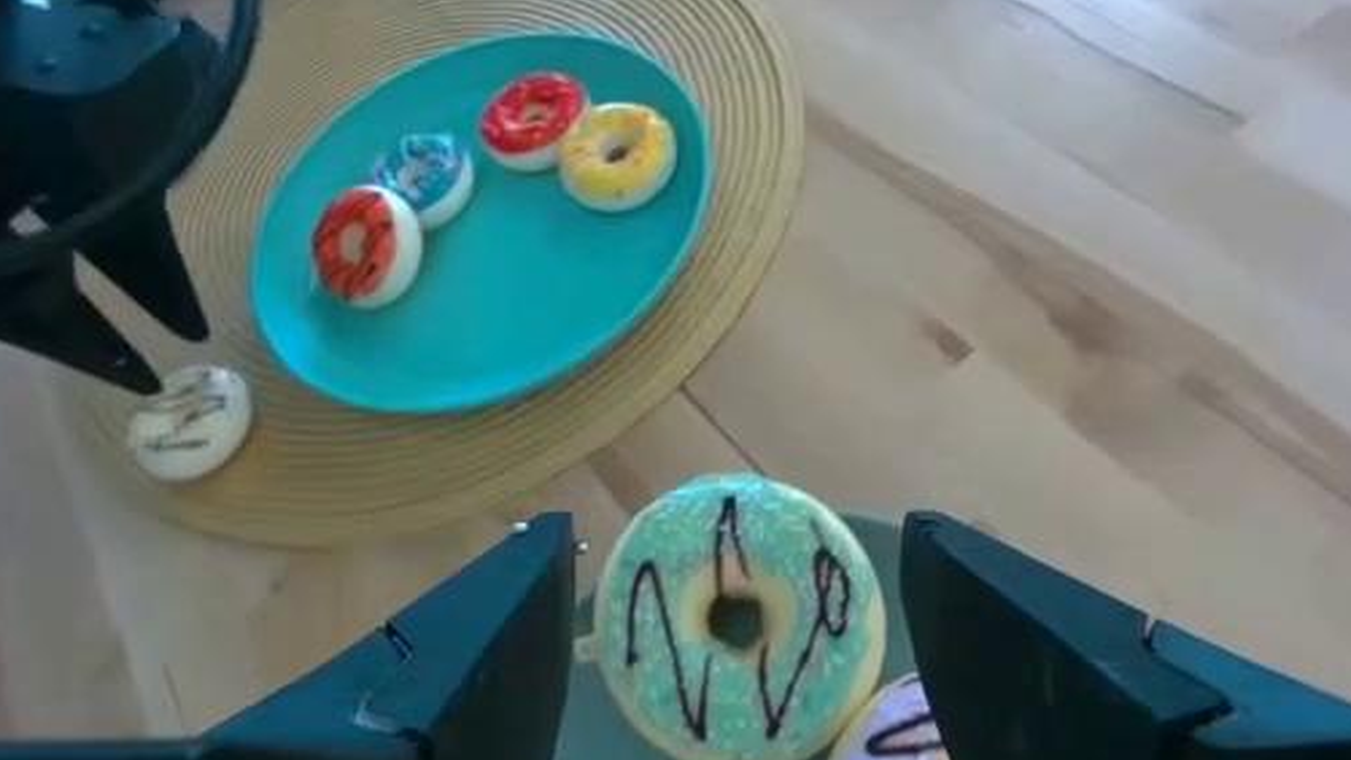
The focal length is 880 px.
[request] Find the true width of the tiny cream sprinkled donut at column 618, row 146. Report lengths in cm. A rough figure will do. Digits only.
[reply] 5
